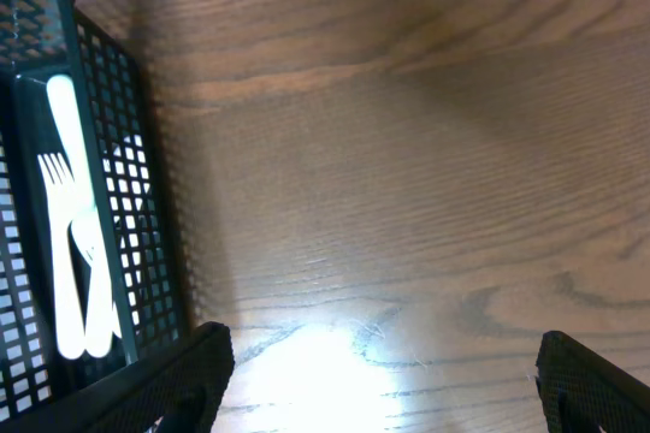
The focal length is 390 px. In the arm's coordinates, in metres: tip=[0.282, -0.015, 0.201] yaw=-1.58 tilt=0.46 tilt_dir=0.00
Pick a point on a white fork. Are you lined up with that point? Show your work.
White fork: pixel (54, 170)
Going straight down, the gripper lands at: (384, 266)
Offset right in the picture ≈ -0.254 m
Offset up in the picture ≈ 0.075 m
Picture right, in the arm's axes = (cos(yaw), sin(yaw)) = (cos(-1.58), sin(-1.58)) = (-0.009, -1.000)
Picture up, in the arm's axes = (-sin(yaw), cos(yaw)) = (1.000, -0.009)
Move = offset right × picture right + offset up × picture up = -0.254 × (-0.009, -1.000) + 0.075 × (1.000, -0.009) = (0.077, 0.253) m
New position = tip + move = (0.282, -0.015) + (0.077, 0.253) = (0.359, 0.238) m
Distance to move = √(0.077² + 0.253²) = 0.264 m
Lined up (within 0.02 m)? 0.264 ≥ 0.02, so no
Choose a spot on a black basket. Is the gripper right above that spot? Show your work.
Black basket: pixel (54, 43)
Going straight down, the gripper lands at: (384, 266)
Offset right in the picture ≈ -0.248 m
Offset up in the picture ≈ 0.168 m
Picture right, in the arm's axes = (cos(yaw), sin(yaw)) = (cos(-1.58), sin(-1.58)) = (-0.009, -1.000)
Picture up, in the arm's axes = (-sin(yaw), cos(yaw)) = (1.000, -0.009)
Move = offset right × picture right + offset up × picture up = -0.248 × (-0.009, -1.000) + 0.168 × (1.000, -0.009) = (0.170, 0.246) m
New position = tip + move = (0.282, -0.015) + (0.170, 0.246) = (0.452, 0.231) m
Distance to move = √(0.170² + 0.246²) = 0.299 m
Lined up (within 0.02 m)? 0.299 ≥ 0.02, so no
